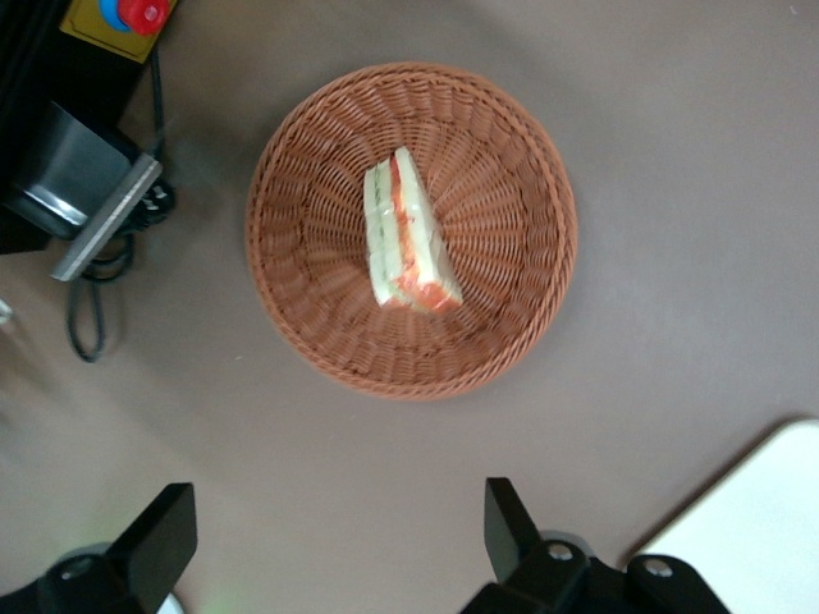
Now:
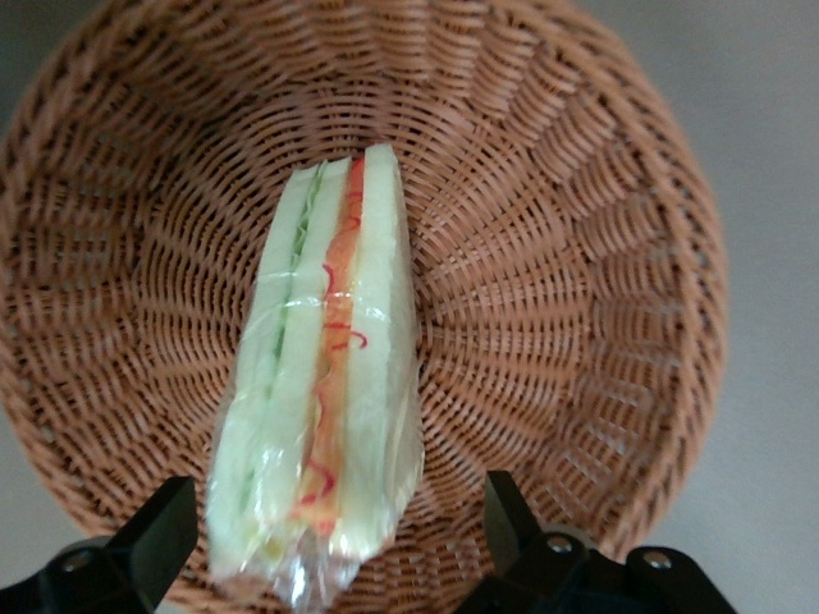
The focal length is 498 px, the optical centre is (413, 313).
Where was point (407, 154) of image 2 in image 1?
[413, 149]
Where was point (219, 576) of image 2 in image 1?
[383, 303]
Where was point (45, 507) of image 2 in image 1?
[281, 381]
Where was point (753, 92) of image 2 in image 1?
[567, 71]
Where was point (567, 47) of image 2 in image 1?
[463, 86]
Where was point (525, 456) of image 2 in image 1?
[512, 280]
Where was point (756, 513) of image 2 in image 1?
[647, 281]
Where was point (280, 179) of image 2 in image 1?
[360, 178]
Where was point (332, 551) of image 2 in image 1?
[418, 283]
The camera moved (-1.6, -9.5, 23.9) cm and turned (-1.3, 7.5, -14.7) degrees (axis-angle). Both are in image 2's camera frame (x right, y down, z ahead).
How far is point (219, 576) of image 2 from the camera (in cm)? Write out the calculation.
In image 1: (383, 303)
Lens distortion: small
With the camera's turn undone = (383, 303) rotated by (1.3, -7.5, 14.7) degrees = (322, 276)
Shift in y = 276 - 576 = -300 px
Pixels from centre = 276 - 313 = -37 px
Depth = (focal length * move down - pixels from centre * move ahead) / shift = (498 * (-9.5) - (-37) * 23.9) / (-300) = (-4731 - (-884.3)) / (-300) = -3846.7 / (-300) = 12.8 cm
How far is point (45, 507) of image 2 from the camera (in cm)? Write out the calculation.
In image 1: (281, 381)
Lens distortion: small
With the camera's turn undone = (281, 381) rotated by (1.3, -7.5, 14.7) degrees = (197, 327)
Shift in y = 327 - 507 = -180 px
Pixels from centre = 327 - 313 = 14 px
Depth = (focal length * move down - pixels from centre * move ahead) / shift = (498 * (-9.5) - 14 * 23.9) / (-180) = (-4731 - 334.6) / (-180) = -5065.6 / (-180) = 28.1 cm
